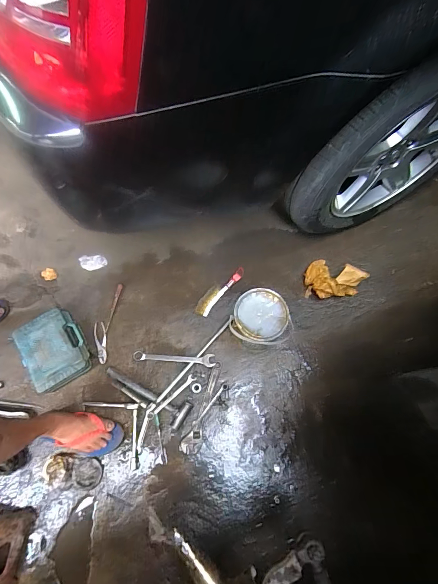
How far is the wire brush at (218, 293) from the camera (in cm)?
119.9
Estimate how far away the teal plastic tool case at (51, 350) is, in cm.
108.7
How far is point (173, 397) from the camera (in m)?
1.050
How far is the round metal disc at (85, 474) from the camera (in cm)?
98.4
